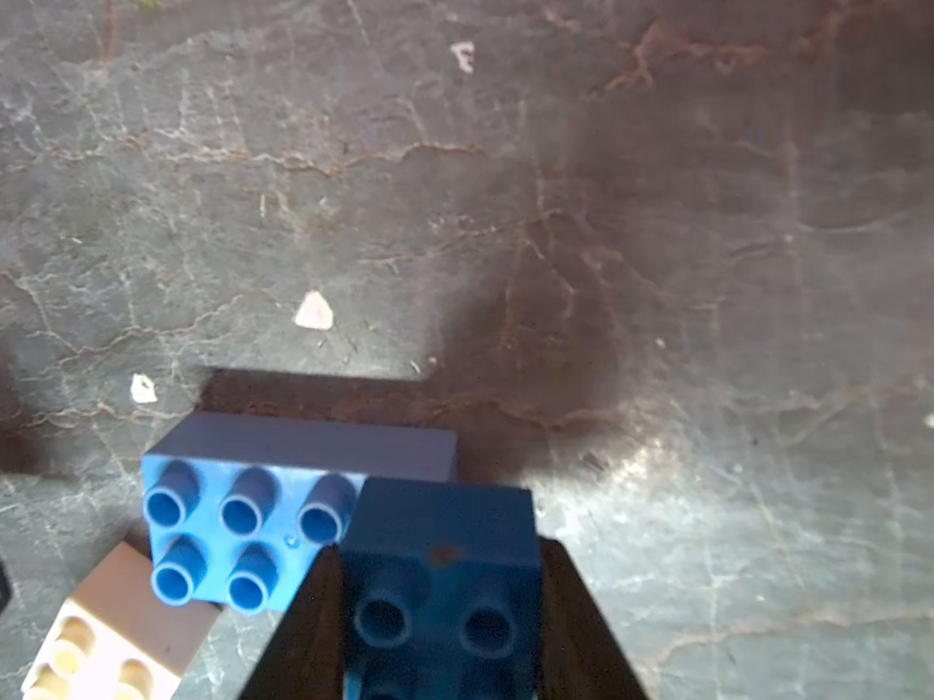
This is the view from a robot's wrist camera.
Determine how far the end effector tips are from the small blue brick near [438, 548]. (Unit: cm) 1.1cm
